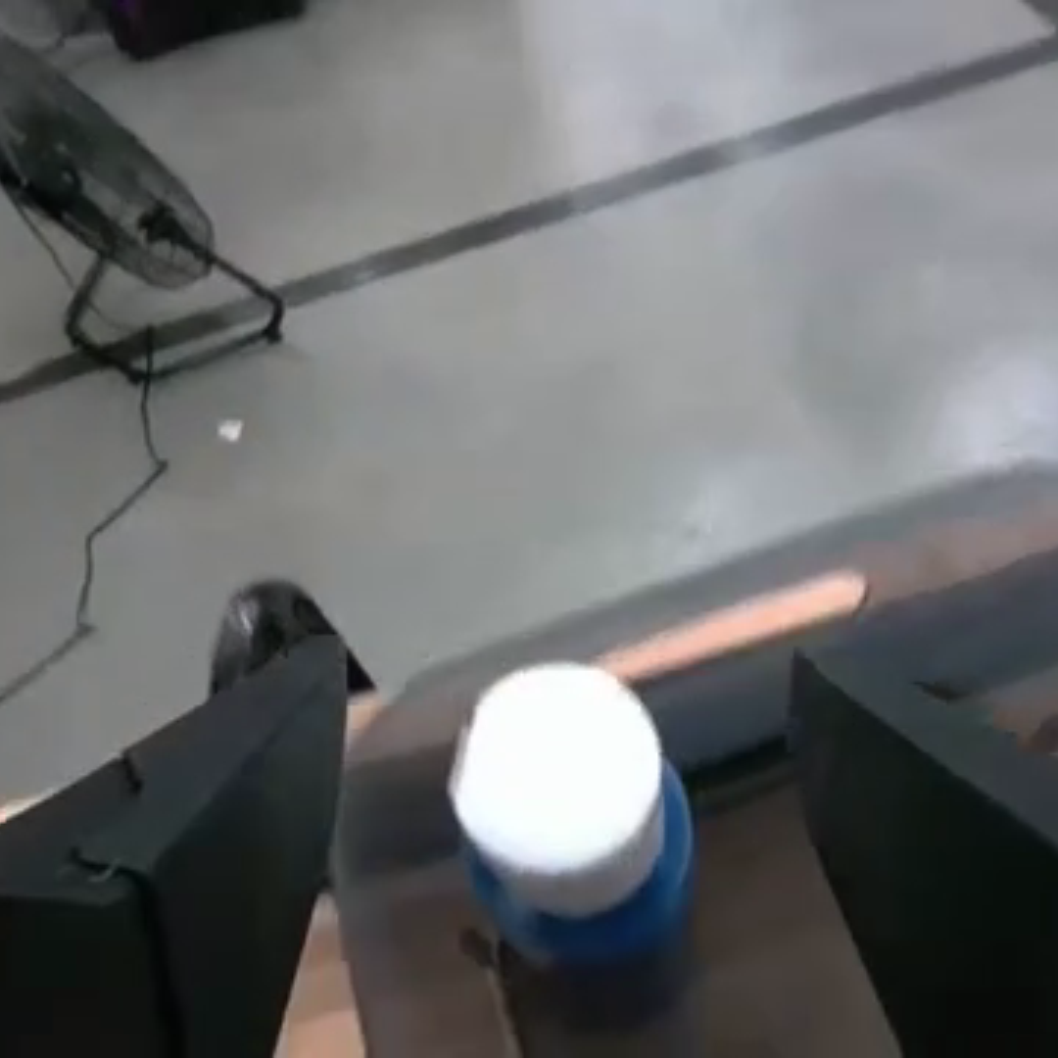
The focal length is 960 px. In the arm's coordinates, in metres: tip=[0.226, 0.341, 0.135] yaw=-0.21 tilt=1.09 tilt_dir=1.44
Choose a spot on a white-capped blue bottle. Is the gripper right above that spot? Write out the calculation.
White-capped blue bottle: pixel (571, 806)
Going straight down, the gripper lands at: (578, 752)
Offset right in the image ≈ -0.002 m
Offset up in the image ≈ -0.006 m
Image right, in the arm's axes = (cos(yaw), sin(yaw)) = (cos(-0.21), sin(-0.21)) = (0.978, -0.208)
Image up, in the arm's axes = (-sin(yaw), cos(yaw)) = (0.208, 0.978)
Move = offset right * image right + offset up * image up = -0.002 * (0.978, -0.208) + (-0.006) * (0.208, 0.978) = (-0.003, -0.005) m
New position = tip + move = (0.226, 0.341) + (-0.003, -0.005) = (0.223, 0.336) m
Distance to move = sqrt((-0.003)^2 + (-0.005)^2) = 0.006 m
Lined up (within 0.02 m)? 0.006 < 0.02, so yes
